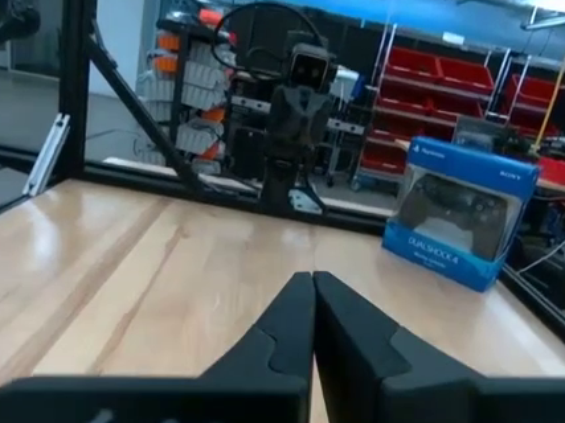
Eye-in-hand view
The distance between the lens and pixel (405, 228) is 68 centimeters.
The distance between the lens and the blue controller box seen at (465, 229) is 63 centimeters.
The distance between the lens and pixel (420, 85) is 364 centimeters.
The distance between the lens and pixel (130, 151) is 335 centimeters.
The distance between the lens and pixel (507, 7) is 437 centimeters.
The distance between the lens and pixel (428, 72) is 366 centimeters.
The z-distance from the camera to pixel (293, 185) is 73 centimeters.
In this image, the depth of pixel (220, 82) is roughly 262 centimeters.
